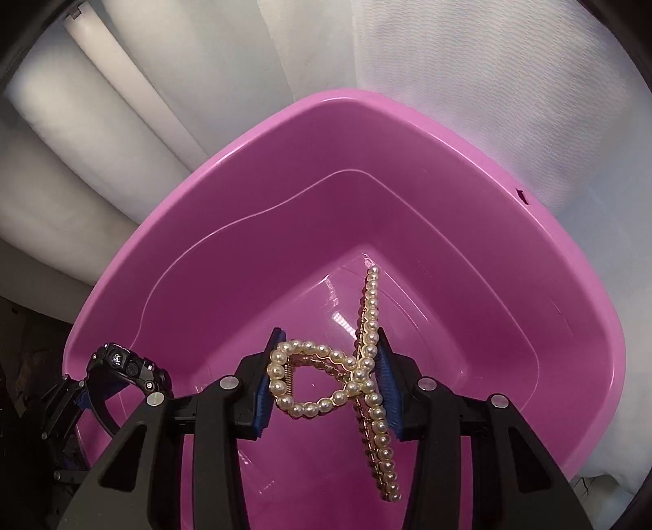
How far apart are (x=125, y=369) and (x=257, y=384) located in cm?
12.4

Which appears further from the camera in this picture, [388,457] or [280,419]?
[280,419]

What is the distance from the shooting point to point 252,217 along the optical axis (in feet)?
0.601

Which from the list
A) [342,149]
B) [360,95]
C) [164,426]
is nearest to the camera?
[164,426]

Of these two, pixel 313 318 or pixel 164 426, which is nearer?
pixel 164 426

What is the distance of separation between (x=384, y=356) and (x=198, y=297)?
18.4 centimetres

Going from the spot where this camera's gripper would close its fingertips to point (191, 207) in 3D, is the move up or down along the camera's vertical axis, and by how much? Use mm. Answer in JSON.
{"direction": "up", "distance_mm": 83}

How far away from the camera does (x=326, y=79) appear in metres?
0.166

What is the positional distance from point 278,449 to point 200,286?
0.220 meters

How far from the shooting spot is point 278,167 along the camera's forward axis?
16.2 cm

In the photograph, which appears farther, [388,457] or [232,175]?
[232,175]

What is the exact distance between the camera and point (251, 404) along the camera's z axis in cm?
6.9

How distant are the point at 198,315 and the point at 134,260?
0.100 m

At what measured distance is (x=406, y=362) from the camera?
0.088 metres

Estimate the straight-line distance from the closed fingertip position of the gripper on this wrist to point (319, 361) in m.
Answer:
0.033

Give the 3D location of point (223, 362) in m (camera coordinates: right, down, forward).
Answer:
(-0.135, 0.109, 0.293)

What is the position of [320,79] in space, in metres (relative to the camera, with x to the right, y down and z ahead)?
(-0.006, -0.170, 0.166)

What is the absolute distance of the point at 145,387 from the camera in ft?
0.401

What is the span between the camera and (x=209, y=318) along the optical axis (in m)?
0.242

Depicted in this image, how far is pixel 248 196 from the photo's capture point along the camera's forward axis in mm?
167

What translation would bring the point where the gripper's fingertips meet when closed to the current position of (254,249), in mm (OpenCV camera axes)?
(-65, -61, 83)

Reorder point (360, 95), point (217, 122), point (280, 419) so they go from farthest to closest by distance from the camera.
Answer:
point (280, 419) → point (217, 122) → point (360, 95)

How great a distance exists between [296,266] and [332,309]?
0.065 metres

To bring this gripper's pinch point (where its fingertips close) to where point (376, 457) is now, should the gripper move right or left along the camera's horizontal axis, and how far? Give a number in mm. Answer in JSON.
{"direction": "right", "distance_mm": 18}

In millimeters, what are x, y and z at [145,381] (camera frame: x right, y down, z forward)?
(-122, 69, 124)

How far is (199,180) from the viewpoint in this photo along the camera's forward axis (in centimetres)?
13.5

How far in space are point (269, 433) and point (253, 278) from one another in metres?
0.196
